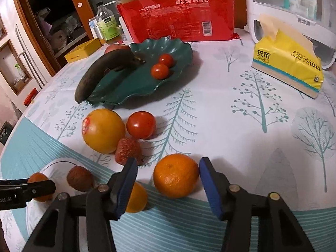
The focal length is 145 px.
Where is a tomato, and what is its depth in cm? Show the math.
Position in the image: (141, 124)
Endpoints: (126, 125), (156, 125)
Size in the image = 156 - 126 = 30 px
Real size ≈ 3.6 cm
Depth = focal length × real size / size in the image = 145 × 3.6 / 30 = 17.4 cm
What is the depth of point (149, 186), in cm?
13.8
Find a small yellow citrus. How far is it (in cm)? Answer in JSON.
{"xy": [136, 198], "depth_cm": 10.9}
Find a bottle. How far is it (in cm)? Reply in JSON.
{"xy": [106, 25], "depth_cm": 43.4}
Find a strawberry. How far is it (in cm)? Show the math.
Position in the image: (127, 150)
Endpoints: (115, 151), (142, 150)
Size in the image = √((142 - 115)² + (151 - 150)²) = 27 px
Real size ≈ 2.8 cm
Depth = focal length × real size / size in the image = 145 × 2.8 / 27 = 15.0 cm
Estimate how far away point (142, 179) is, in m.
0.144
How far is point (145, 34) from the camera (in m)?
0.331
